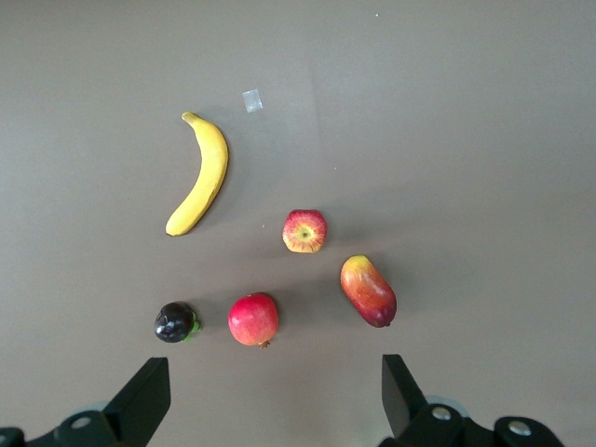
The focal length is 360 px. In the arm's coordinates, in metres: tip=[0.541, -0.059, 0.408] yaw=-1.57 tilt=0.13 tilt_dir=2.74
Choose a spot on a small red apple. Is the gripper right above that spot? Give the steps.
Small red apple: pixel (304, 228)
Going straight down, the gripper lands at: (305, 220)
Gap right in the image ≈ -0.002 m
Gap up in the image ≈ -0.012 m
Image right, in the arm's axes = (cos(yaw), sin(yaw)) = (cos(-1.57), sin(-1.57)) = (0.001, -1.000)
Image up, in the arm's axes = (-sin(yaw), cos(yaw)) = (1.000, 0.001)
Move = gap right × image right + gap up × image up = -0.002 × (0.001, -1.000) + (-0.012) × (1.000, 0.001) = (-0.012, 0.002) m
Goal = tip + move = (0.541, -0.059) + (-0.012, 0.002) = (0.529, -0.057) m
Distance to move = √((-0.012)² + 0.002²) = 0.012 m
Lined up (within 0.02 m)? 0.012 < 0.02, so yes
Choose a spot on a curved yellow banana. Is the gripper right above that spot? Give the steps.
Curved yellow banana: pixel (191, 209)
Going straight down, the gripper lands at: (305, 220)
Gap right in the image ≈ -0.172 m
Gap up in the image ≈ 0.013 m
Image right, in the arm's axes = (cos(yaw), sin(yaw)) = (cos(-1.57), sin(-1.57)) = (0.001, -1.000)
Image up, in the arm's axes = (-sin(yaw), cos(yaw)) = (1.000, 0.001)
Move = gap right × image right + gap up × image up = -0.172 × (0.001, -1.000) + 0.013 × (1.000, 0.001) = (0.013, 0.172) m
Goal = tip + move = (0.541, -0.059) + (0.013, 0.172) = (0.554, 0.113) m
Distance to move = √(0.013² + 0.172²) = 0.172 m
Lined up (within 0.02 m)? 0.172 ≥ 0.02, so no
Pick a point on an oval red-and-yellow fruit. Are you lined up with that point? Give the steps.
Oval red-and-yellow fruit: pixel (365, 286)
Going straight down, the gripper lands at: (305, 220)
Gap right in the image ≈ 0.087 m
Gap up in the image ≈ -0.104 m
Image right, in the arm's axes = (cos(yaw), sin(yaw)) = (cos(-1.57), sin(-1.57)) = (0.001, -1.000)
Image up, in the arm's axes = (-sin(yaw), cos(yaw)) = (1.000, 0.001)
Move = gap right × image right + gap up × image up = 0.087 × (0.001, -1.000) + (-0.104) × (1.000, 0.001) = (-0.104, -0.087) m
Goal = tip + move = (0.541, -0.059) + (-0.104, -0.087) = (0.437, -0.146) m
Distance to move = √((-0.104)² + (-0.087)²) = 0.136 m
Lined up (within 0.02 m)? 0.136 ≥ 0.02, so no
